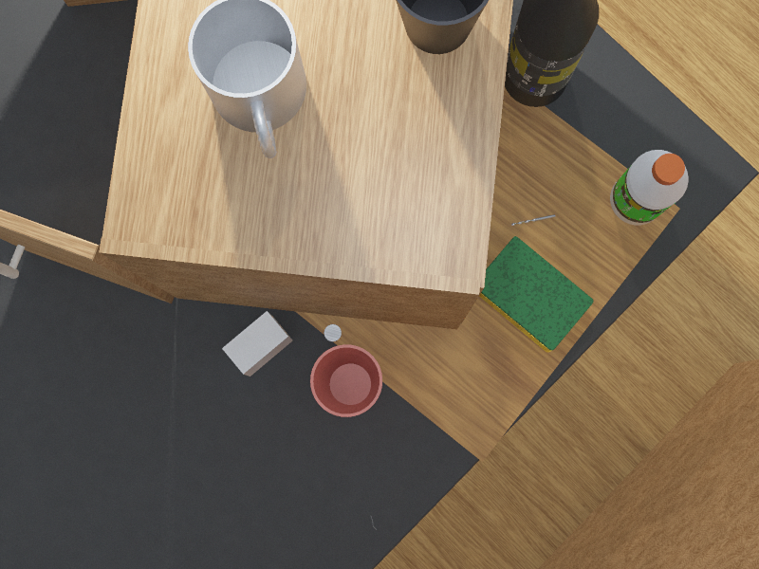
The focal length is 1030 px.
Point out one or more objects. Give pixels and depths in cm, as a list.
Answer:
- mug [249,64]: 87.6 cm
- cup [346,380]: 114.6 cm

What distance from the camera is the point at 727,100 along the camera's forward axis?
6.287ft

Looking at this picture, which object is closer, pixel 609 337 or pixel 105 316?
pixel 105 316

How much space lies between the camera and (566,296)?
112.3 cm

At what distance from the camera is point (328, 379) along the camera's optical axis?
3.730 ft

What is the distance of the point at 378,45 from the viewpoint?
881 mm

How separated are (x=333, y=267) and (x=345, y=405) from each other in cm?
31.5

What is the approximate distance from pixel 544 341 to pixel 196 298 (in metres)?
0.385

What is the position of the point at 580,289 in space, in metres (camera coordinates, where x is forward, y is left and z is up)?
(1.124, -0.219, -0.006)

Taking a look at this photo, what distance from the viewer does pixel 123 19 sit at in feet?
3.979

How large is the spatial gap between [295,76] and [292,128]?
0.230 ft

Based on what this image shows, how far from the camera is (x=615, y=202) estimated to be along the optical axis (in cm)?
115.1

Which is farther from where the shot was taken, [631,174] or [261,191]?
[631,174]

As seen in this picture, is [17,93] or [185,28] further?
[17,93]

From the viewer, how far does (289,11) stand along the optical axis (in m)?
0.886

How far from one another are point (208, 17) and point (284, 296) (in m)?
0.318

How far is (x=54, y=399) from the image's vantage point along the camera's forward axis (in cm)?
115.3

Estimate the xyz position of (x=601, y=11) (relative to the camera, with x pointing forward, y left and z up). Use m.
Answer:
(1.944, -0.420, 0.515)
